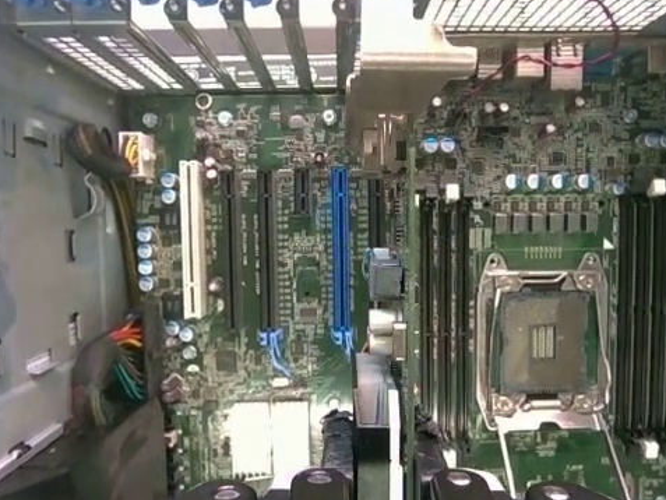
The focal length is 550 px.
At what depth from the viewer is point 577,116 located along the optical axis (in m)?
0.31

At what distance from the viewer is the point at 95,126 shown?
28.3 centimetres

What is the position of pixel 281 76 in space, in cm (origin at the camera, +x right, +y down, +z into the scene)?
(-2.6, -8.8, 28.3)

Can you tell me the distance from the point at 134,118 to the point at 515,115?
0.21m

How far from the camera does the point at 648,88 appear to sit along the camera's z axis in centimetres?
30.7

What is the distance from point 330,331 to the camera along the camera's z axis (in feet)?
1.03

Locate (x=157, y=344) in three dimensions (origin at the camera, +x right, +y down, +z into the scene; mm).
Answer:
(-97, 52, 305)

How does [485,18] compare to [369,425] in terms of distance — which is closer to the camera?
[369,425]

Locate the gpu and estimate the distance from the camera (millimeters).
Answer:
[372,481], 127 millimeters

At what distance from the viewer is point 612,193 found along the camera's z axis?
0.30m

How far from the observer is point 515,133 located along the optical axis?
30.8 centimetres

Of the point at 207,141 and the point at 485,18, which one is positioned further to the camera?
the point at 207,141

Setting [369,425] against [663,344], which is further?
[663,344]

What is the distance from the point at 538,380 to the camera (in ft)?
1.02

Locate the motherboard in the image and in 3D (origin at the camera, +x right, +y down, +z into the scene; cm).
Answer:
(298, 288), at (-2.0, 2.2, 31.3)

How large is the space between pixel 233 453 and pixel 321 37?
0.748 ft

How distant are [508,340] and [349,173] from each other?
0.13 metres

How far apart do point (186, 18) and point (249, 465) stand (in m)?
0.24

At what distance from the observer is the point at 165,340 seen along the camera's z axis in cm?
31.0
